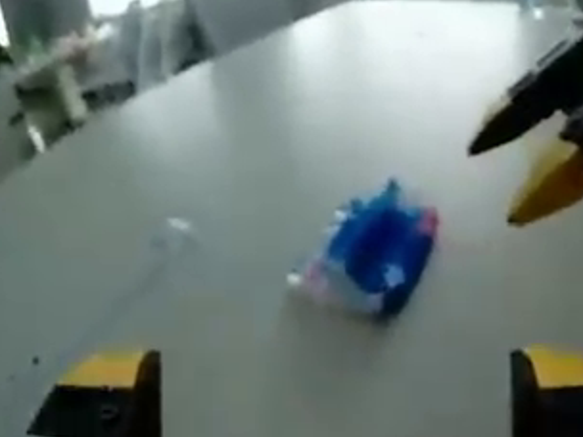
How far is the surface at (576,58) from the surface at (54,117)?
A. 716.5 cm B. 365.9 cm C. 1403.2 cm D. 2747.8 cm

B

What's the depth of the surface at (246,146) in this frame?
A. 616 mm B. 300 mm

A

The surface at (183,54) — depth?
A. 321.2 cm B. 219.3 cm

B

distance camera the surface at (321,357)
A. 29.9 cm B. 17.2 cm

A

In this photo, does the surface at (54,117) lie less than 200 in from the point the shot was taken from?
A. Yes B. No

A

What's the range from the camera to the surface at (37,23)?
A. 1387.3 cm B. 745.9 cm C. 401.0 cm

C

